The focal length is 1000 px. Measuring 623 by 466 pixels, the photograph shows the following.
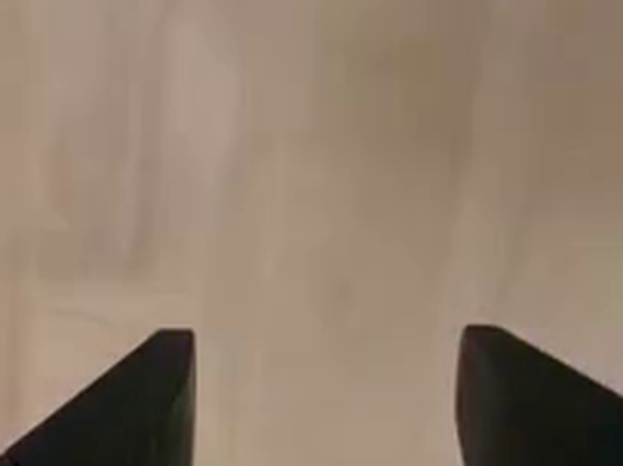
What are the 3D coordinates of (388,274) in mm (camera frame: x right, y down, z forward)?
(15, 8, 207)

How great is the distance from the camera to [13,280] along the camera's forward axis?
0.23 m

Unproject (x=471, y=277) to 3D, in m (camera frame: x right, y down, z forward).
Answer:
(0.032, 0.009, 0.204)

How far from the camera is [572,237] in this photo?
0.650 ft

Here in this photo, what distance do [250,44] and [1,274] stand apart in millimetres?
80

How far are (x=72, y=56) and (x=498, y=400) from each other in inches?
5.50

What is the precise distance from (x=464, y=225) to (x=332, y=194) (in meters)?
0.03

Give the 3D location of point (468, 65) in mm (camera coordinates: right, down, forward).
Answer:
(30, -32, 193)

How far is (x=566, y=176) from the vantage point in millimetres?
195

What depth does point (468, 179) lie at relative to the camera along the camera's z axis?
7.84 inches

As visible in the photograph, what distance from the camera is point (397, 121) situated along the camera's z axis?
0.20 metres

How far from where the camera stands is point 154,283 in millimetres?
218

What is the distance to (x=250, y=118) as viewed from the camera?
0.669ft

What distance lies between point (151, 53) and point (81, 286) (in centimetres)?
5.6

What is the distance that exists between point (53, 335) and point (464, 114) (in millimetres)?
105

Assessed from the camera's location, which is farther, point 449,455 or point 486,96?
point 449,455

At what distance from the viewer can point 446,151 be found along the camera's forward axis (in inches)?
7.81

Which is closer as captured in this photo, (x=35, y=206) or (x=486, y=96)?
(x=486, y=96)

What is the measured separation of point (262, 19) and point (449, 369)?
0.08 m

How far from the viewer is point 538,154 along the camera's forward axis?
0.640 feet

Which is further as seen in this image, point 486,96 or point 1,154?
point 1,154
